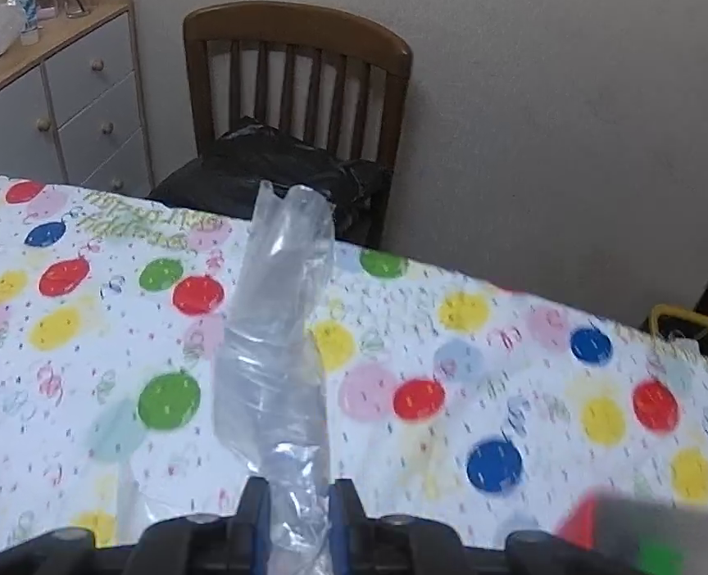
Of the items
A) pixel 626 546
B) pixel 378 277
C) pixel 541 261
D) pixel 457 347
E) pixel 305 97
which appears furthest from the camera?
pixel 541 261

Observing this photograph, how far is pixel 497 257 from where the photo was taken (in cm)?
129.6

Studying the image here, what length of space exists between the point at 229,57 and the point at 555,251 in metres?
0.768

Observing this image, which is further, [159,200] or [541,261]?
[541,261]

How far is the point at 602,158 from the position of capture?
109.6 centimetres

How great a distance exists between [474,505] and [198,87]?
1018mm

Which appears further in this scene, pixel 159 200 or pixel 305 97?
pixel 305 97

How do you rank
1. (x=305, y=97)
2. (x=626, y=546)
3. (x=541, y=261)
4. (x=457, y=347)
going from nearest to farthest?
(x=626, y=546)
(x=457, y=347)
(x=305, y=97)
(x=541, y=261)

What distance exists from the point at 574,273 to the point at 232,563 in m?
1.290

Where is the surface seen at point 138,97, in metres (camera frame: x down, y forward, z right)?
(-0.409, 1.190, -0.443)

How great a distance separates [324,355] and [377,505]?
12.6 cm

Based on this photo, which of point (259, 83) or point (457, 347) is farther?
point (259, 83)

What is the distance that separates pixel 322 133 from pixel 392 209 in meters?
0.223

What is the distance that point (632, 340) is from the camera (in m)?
0.481

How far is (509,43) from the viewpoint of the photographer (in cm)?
100.3

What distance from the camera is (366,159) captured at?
1.133 meters

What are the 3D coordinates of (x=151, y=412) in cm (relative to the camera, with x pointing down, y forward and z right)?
(8.3, 39.0, -13.7)

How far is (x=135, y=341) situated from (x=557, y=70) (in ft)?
2.940

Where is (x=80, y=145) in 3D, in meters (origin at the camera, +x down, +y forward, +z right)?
(-0.271, 1.022, -0.493)

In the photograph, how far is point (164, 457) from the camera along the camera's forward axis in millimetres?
366

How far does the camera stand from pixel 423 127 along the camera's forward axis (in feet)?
3.764

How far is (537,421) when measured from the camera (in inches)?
16.23

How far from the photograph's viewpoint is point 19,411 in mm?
378
